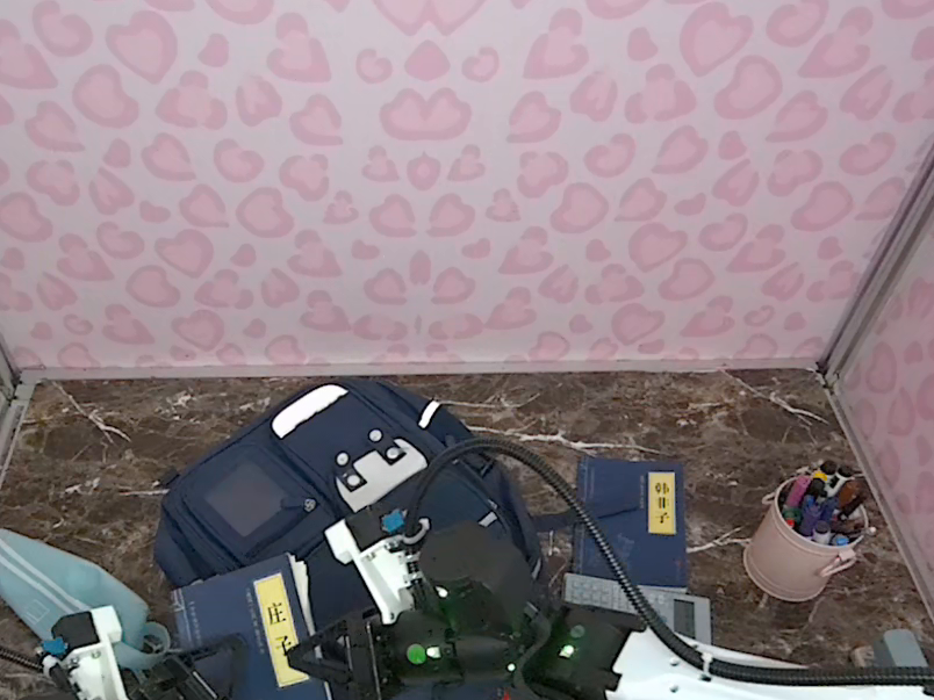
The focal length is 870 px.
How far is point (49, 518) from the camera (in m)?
1.081
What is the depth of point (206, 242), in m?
1.107
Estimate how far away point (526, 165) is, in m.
1.033
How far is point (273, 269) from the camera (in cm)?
114.2
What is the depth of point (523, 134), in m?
0.997
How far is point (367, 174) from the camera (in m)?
1.039
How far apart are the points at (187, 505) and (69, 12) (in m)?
0.538
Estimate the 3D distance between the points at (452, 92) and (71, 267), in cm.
53.7
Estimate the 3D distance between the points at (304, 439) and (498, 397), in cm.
29.3
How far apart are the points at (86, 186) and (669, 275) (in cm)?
75.0
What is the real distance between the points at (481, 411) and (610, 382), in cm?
19.3
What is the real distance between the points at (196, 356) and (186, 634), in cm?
57.1
